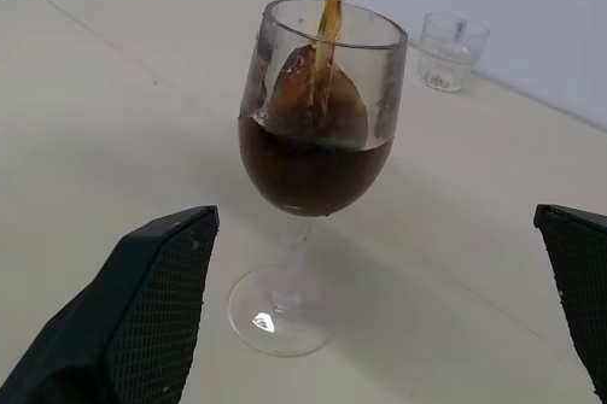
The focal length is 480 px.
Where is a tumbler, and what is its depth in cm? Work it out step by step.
Position in the image: (451, 52)
Opposite edges: (435, 89), (459, 18)
Apparent size = sqrt((459 - 435)**2 + (89 - 18)**2) = 75 px
True size ~ 9.8 cm
Distance from the camera = focal length * true size / apparent size = 480 * 9.8 / 75 = 62.7 cm
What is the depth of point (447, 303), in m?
0.317
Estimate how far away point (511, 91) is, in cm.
64.9
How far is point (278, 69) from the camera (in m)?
0.184
